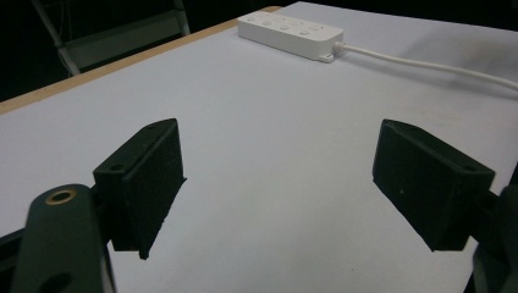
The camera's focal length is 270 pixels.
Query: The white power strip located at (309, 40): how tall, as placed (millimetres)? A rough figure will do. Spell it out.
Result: Thirty-three millimetres
